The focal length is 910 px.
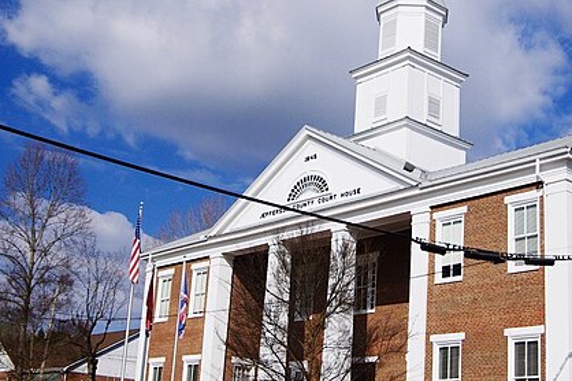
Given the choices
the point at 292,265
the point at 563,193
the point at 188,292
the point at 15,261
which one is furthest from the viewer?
the point at 15,261

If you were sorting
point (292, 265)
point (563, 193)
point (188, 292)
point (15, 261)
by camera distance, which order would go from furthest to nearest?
point (15, 261)
point (188, 292)
point (292, 265)
point (563, 193)

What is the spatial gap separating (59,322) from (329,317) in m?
38.3

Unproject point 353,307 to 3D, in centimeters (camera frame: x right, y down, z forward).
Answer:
(257, 444, 3460)

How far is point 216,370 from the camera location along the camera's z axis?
4331 centimetres

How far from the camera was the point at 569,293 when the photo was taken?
27.6 meters

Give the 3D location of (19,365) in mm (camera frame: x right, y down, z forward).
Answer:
(-17199, 11282, 59079)

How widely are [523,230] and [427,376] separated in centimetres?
607

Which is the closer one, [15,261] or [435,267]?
[435,267]

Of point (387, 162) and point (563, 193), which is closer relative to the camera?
point (563, 193)

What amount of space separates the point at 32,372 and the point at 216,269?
71.5ft

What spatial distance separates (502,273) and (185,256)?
20851 mm

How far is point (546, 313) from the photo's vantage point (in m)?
28.1

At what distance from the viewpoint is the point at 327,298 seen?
110 feet

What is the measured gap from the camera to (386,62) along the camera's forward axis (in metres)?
41.3

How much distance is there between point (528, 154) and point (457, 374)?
7.82m

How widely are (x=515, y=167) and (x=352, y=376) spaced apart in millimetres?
10266

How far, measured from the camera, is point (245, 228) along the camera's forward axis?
137 ft

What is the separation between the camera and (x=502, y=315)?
97.3 ft

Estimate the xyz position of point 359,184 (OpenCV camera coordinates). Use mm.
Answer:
(2972, -247, 36990)

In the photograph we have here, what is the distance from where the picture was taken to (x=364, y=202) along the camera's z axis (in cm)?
3587

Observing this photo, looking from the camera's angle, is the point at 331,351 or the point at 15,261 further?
the point at 15,261

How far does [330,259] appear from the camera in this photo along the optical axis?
112ft
